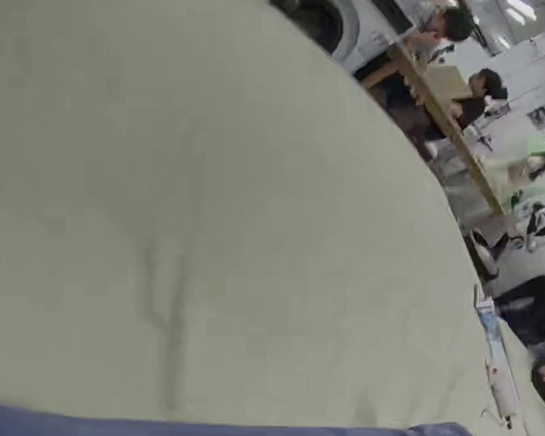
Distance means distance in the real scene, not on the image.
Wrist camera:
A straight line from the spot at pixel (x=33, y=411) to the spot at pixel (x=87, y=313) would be 54 millimetres long.
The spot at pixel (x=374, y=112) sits 978 millimetres from the camera.
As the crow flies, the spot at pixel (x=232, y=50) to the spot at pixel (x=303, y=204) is 247 millimetres.
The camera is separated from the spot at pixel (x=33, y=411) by 113 millimetres.
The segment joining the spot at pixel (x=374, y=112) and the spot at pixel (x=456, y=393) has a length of 784 millimetres.
